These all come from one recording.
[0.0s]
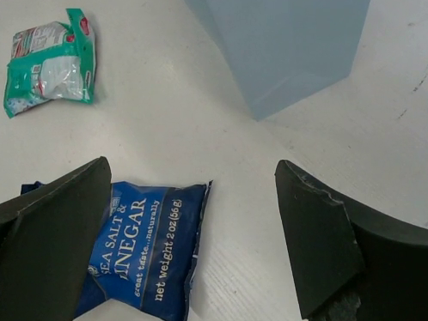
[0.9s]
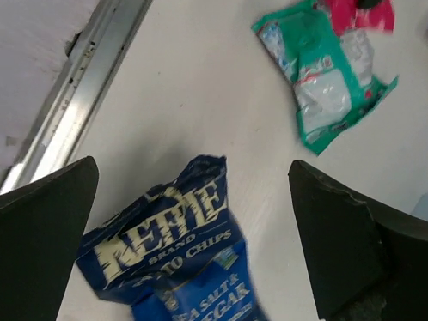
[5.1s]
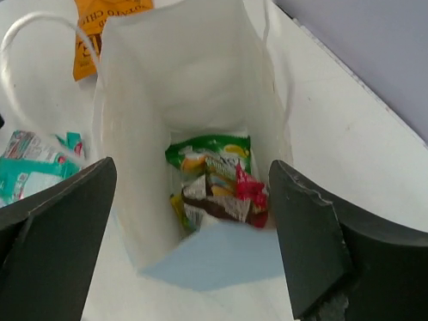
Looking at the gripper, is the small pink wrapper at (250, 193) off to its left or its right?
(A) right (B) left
(A) right

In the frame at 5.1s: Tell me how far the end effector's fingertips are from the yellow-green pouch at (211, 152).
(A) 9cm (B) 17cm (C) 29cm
(C) 29cm

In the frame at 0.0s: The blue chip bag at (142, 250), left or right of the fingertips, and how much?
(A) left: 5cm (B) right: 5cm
(A) left: 5cm

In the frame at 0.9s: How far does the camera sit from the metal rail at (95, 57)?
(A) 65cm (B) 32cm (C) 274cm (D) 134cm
(B) 32cm

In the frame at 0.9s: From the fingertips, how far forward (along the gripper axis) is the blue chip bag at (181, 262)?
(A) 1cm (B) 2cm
(A) 1cm

